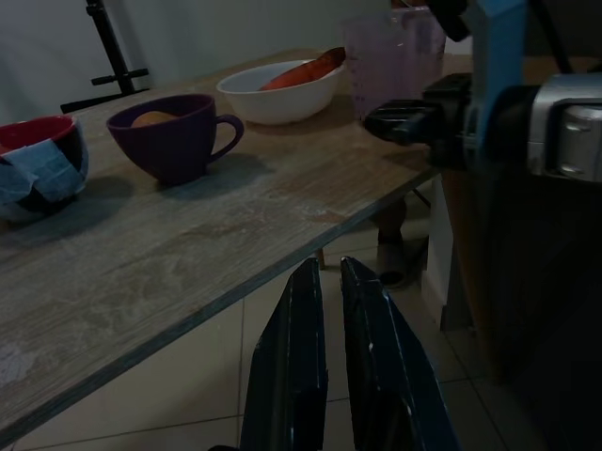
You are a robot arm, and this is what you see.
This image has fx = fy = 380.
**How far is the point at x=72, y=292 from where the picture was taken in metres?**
It's about 0.247 meters away.

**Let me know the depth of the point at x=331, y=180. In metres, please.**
The point at x=331, y=180 sits about 0.328 meters away.

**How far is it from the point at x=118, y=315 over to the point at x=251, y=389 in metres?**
About 0.185 meters, straight-line.

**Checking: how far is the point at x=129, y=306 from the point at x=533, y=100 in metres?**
Best guess: 0.291 meters.

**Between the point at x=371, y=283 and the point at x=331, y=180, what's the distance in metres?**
roughly 0.246 meters

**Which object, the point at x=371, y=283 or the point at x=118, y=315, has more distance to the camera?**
My answer is the point at x=118, y=315.

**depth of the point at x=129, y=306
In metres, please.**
Approximately 0.228 meters.

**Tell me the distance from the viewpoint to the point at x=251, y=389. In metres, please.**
About 0.070 meters from the camera.

